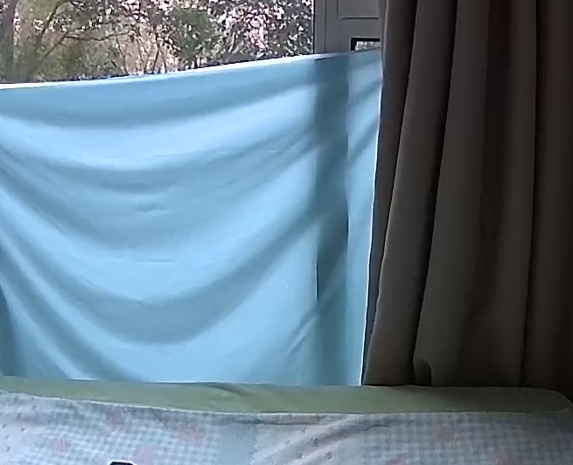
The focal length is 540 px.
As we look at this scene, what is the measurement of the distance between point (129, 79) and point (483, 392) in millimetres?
988

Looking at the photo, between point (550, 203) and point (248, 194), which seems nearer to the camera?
point (550, 203)

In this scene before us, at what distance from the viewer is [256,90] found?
1.10 m

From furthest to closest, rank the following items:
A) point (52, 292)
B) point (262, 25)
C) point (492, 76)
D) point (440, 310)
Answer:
point (52, 292)
point (262, 25)
point (440, 310)
point (492, 76)

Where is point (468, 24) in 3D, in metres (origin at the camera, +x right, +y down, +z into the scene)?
(0.277, -0.347, 0.788)

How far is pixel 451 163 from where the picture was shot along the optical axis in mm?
864

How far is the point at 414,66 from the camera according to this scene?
83.8cm

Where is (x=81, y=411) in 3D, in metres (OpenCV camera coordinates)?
(-0.411, 0.329, 0.955)

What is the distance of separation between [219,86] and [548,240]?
2.393 ft

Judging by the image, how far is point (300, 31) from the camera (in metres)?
1.08

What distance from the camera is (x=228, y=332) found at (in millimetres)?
1253

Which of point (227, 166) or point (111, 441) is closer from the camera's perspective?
point (111, 441)

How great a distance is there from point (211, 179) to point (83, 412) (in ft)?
1.80

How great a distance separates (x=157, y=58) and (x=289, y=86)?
315 mm

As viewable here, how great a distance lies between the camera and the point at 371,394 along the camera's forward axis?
0.96m

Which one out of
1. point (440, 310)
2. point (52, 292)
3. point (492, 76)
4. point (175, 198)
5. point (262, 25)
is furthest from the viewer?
point (52, 292)

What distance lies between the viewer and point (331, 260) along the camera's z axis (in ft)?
3.87

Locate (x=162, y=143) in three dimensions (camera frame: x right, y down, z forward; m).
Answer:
(-0.275, -0.199, 1.153)

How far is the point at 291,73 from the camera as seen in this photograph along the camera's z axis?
3.541ft

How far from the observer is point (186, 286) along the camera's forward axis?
1.24m

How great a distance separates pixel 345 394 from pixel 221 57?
74.5 centimetres

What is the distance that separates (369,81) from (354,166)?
18.1 centimetres

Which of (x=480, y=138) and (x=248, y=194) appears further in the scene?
(x=248, y=194)
